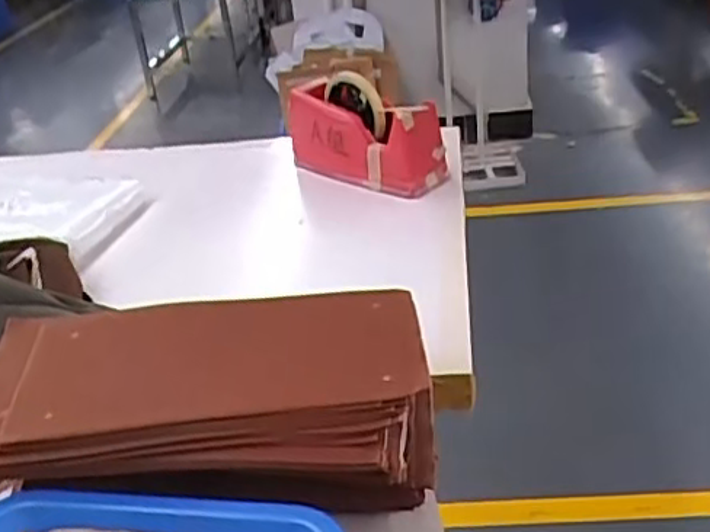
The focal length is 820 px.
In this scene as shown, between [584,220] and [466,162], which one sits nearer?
[584,220]

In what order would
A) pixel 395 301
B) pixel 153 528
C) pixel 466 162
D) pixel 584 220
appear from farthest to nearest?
pixel 466 162 > pixel 584 220 > pixel 395 301 > pixel 153 528

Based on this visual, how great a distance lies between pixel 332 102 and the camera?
91.4cm

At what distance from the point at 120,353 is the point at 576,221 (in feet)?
6.077

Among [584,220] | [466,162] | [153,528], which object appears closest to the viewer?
[153,528]

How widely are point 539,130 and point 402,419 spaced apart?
231.6cm

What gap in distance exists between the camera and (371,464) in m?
0.462

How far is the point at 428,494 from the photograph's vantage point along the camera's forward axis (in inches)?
20.02

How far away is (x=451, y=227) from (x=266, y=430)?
1.715ft

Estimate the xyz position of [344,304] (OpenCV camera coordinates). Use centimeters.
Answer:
(-0.7, 2.6, 54.6)

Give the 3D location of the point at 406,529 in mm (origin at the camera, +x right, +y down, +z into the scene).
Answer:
(32, 165, 510)

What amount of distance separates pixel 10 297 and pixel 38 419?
230 millimetres

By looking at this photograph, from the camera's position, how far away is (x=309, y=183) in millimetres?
968

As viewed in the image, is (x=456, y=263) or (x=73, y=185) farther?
(x=456, y=263)

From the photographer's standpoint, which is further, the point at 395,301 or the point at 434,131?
the point at 434,131

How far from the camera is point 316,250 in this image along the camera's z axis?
1016 millimetres

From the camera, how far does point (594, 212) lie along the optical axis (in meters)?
2.221

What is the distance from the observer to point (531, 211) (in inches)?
92.06

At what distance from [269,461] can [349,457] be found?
4.6 cm

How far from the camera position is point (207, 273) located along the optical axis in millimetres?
1069

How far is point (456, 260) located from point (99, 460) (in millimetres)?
616

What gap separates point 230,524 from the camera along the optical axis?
46.2 centimetres

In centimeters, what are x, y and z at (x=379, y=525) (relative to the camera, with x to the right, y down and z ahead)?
(1.5, 16.3, 51.2)
